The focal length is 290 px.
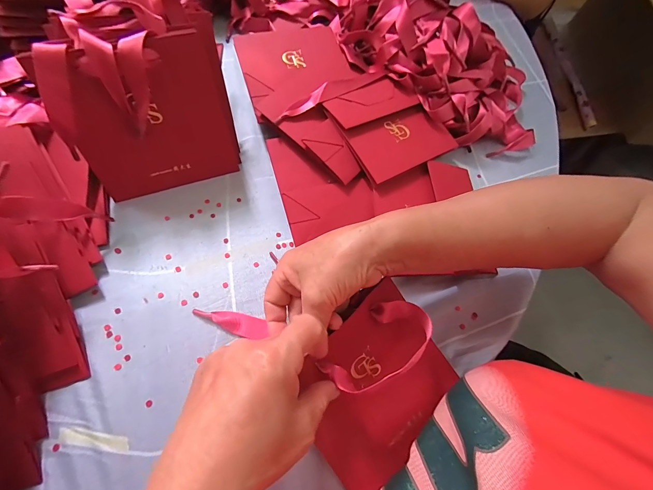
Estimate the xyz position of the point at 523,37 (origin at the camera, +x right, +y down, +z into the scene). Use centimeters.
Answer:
(36.7, -38.8, 54.6)

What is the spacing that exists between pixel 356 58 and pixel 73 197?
15.43 inches

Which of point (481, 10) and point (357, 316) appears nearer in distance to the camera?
point (357, 316)

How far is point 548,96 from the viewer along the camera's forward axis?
474mm

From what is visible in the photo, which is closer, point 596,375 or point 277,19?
point 277,19

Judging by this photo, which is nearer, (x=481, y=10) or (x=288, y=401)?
(x=288, y=401)

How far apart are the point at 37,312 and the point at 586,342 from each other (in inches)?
60.54

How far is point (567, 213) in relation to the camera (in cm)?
22.1

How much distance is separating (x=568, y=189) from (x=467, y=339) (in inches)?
6.30

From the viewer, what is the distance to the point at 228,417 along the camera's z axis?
0.151 metres

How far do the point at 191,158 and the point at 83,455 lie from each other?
0.285 m

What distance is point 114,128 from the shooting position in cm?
27.4

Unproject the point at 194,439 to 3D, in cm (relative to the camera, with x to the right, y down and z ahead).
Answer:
(-6.8, 10.0, 15.1)

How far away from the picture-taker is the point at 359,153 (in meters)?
0.330

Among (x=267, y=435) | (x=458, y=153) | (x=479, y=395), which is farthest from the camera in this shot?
(x=458, y=153)

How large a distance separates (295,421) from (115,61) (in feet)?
1.007

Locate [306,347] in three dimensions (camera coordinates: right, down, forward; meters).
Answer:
(-0.013, 0.064, 0.184)

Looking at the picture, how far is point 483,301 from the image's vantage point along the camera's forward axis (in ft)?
1.026

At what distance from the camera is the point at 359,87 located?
0.364m

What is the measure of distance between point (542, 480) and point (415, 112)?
14.44 inches

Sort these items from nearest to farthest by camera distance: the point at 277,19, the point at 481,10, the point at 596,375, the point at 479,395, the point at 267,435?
the point at 267,435 < the point at 479,395 < the point at 277,19 < the point at 481,10 < the point at 596,375

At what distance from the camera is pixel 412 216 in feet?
0.732

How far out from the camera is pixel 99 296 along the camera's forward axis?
0.285 metres
